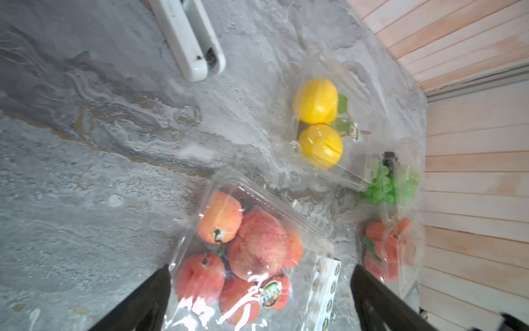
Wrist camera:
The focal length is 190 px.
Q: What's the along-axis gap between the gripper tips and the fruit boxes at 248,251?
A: 60 millimeters.
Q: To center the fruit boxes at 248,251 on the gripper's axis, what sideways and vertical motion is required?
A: 10 millimeters to the left; 55 millimeters down.
